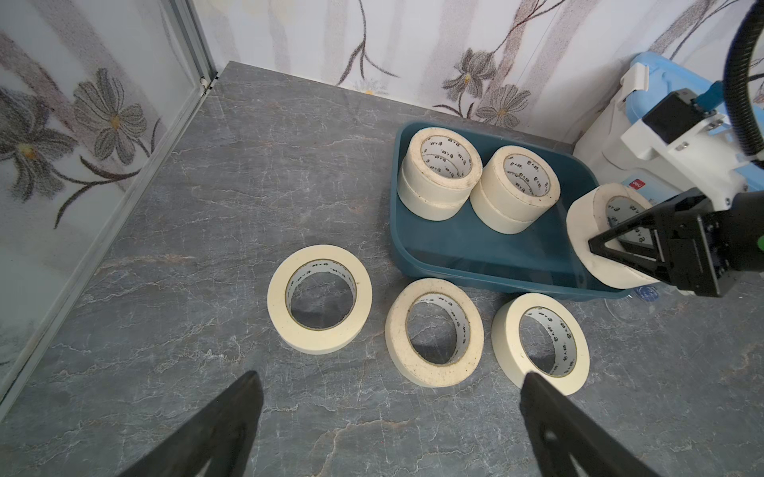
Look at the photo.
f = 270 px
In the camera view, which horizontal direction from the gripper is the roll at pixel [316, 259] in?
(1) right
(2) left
2
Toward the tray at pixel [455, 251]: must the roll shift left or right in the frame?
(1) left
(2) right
2
